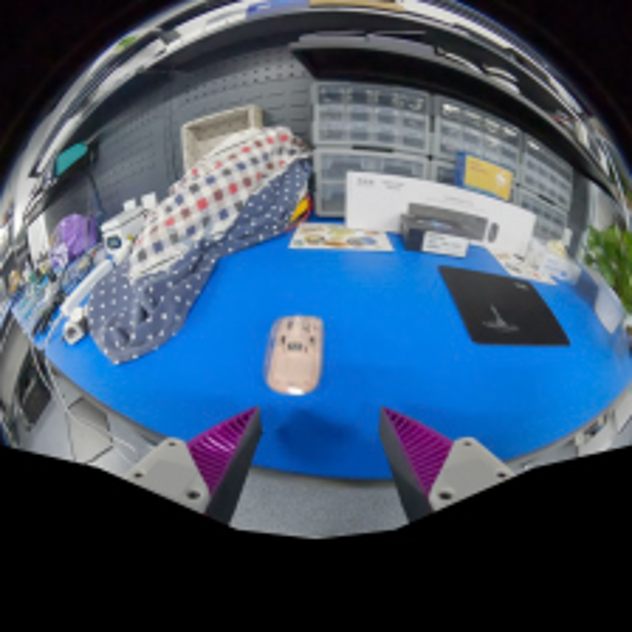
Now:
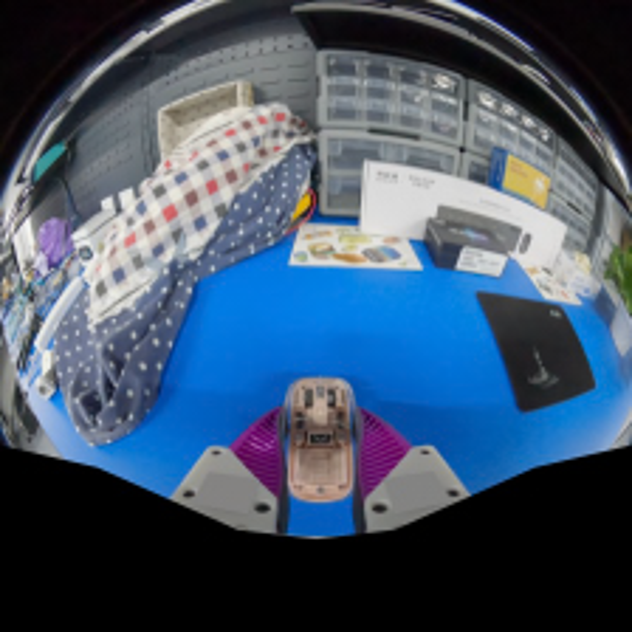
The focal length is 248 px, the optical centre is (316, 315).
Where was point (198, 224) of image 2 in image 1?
[222, 214]
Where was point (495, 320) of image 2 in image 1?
[452, 283]
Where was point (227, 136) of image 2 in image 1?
[243, 152]
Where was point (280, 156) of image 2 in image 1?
[284, 169]
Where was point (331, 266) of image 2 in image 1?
[321, 249]
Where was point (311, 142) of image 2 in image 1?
[308, 158]
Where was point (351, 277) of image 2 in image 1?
[335, 255]
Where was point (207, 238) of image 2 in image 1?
[228, 225]
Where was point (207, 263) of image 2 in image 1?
[226, 245]
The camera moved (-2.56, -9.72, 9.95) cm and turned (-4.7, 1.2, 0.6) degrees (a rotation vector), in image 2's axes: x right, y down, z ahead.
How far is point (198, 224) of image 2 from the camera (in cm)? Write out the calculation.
Match in image 1: (222, 214)
Lens distortion: too large to triangulate
Estimated depth ≈ 30.9 cm
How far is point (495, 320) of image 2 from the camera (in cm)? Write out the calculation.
Match in image 1: (452, 283)
Lens distortion: too large to triangulate
Estimated depth ≈ 28.4 cm
